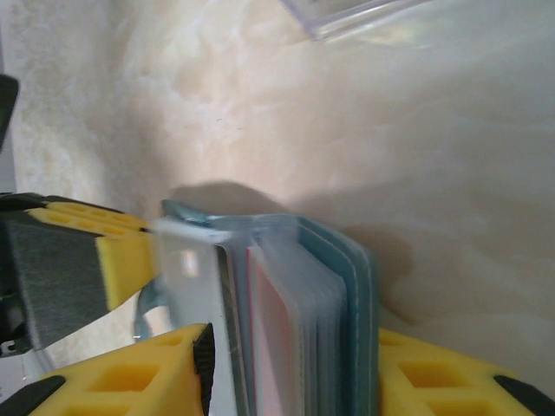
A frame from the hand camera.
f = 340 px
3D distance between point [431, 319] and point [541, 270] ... 3.0 centimetres
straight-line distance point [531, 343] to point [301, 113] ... 9.1 centimetres
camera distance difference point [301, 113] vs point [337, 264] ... 2.6 centimetres
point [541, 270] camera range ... 7.6 centimetres
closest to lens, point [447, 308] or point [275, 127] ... Point [447, 308]
